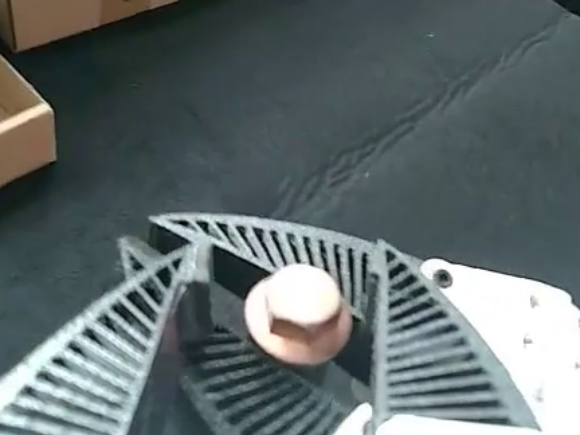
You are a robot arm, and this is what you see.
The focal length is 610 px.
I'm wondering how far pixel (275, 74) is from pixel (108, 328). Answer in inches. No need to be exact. ~13 in.
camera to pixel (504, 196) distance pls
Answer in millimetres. ~396 mm.
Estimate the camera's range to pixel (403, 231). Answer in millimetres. ~359 mm.
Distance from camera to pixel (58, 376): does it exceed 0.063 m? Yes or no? Yes.
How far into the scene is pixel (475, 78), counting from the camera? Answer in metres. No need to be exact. ~0.45 m.
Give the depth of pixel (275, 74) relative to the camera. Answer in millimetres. ~404 mm.
